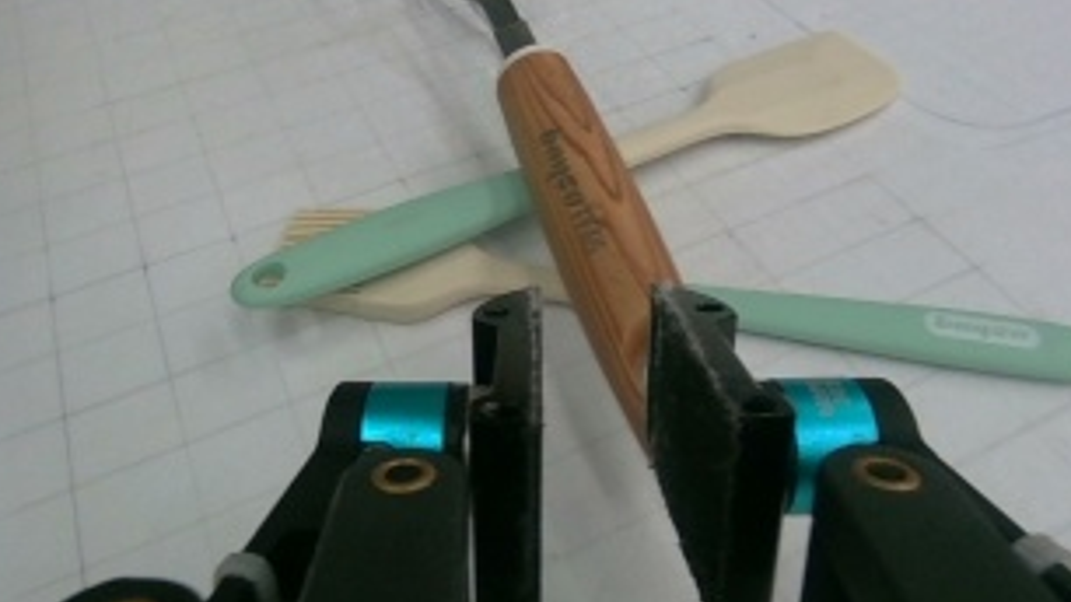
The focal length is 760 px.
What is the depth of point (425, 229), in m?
0.182
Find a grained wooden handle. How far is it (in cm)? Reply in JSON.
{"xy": [614, 260], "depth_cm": 15.4}
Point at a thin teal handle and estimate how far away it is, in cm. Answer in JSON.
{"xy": [995, 344], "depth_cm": 16.6}
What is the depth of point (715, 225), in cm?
20.1
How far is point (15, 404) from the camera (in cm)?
17.4
